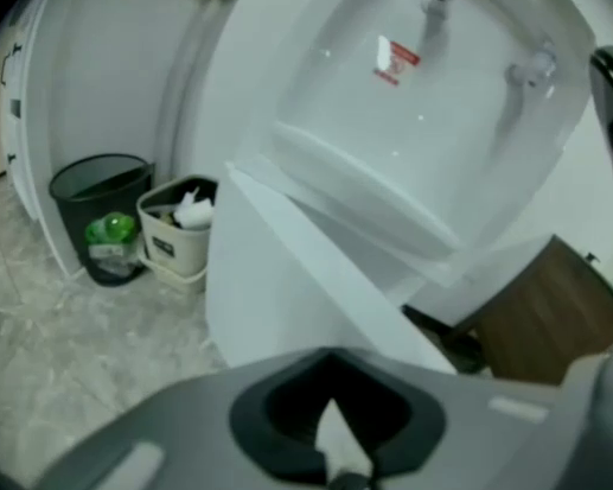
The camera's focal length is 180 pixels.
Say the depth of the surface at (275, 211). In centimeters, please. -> That's 14.2 cm.
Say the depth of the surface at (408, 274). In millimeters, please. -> 227 mm from the camera.
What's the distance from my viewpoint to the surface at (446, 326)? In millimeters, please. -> Estimated at 666 mm.
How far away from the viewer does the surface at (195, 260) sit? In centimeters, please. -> Its depth is about 36.2 cm.
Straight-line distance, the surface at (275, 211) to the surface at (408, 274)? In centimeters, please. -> That's roughly 20.1 cm.
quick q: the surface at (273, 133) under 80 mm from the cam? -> Nope.
